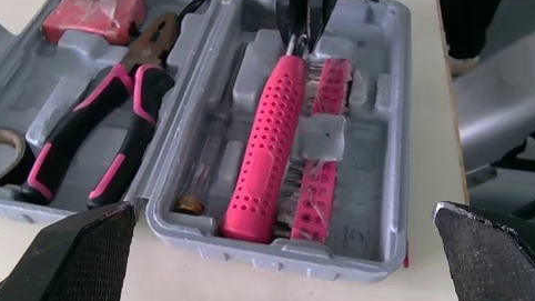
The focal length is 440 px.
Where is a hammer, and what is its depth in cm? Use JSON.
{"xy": [262, 156], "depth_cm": 21.9}
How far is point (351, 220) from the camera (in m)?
0.22
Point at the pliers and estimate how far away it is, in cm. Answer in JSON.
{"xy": [92, 114], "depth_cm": 25.4}
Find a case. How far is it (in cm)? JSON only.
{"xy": [335, 263], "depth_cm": 19.1}
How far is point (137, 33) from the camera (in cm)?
30.0
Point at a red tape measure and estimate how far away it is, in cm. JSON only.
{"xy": [97, 11], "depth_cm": 29.4}
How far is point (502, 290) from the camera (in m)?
0.08
